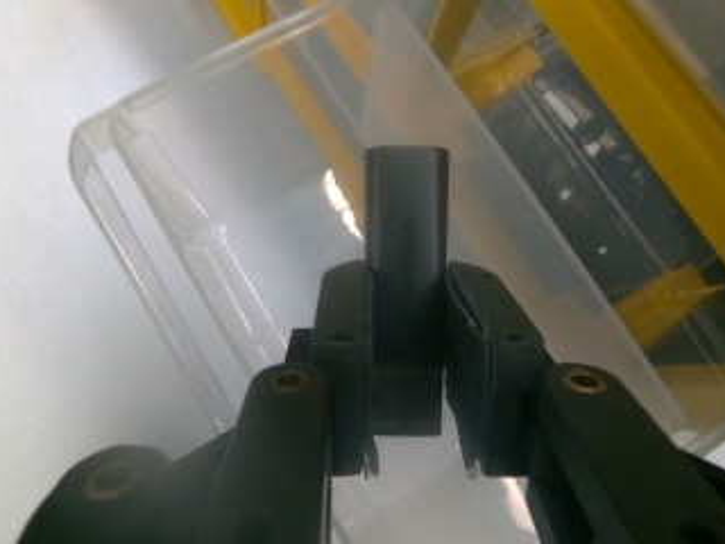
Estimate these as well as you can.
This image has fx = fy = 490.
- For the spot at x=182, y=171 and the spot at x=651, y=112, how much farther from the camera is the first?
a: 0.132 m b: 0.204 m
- b
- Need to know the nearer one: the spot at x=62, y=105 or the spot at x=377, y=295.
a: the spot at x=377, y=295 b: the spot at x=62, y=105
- a
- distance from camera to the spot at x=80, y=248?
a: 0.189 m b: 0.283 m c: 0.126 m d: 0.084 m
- b
